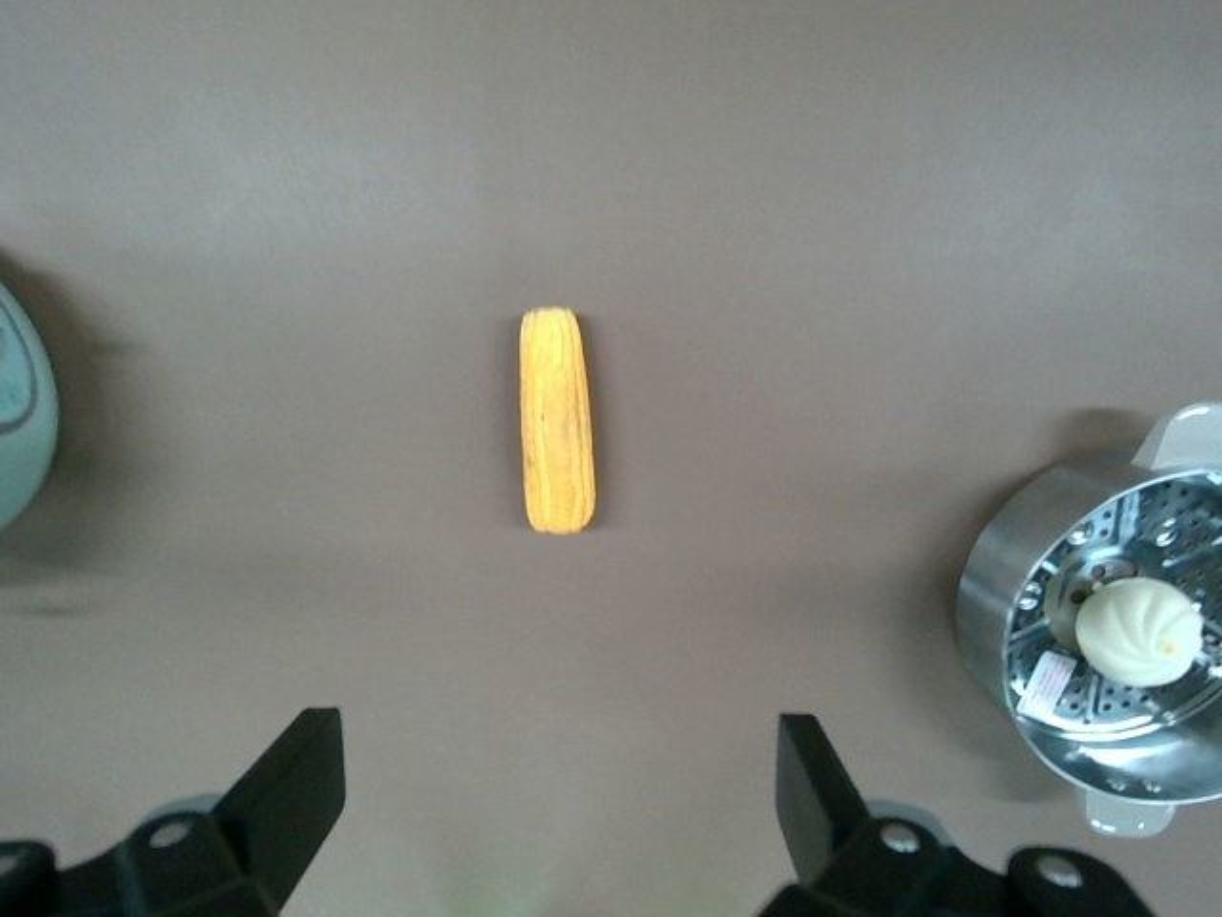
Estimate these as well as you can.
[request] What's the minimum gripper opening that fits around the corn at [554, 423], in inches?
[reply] 2.0 in
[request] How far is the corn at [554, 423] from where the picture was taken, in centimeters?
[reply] It's about 49.5 cm away.
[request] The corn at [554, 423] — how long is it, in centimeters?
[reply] My estimate is 15.6 cm.
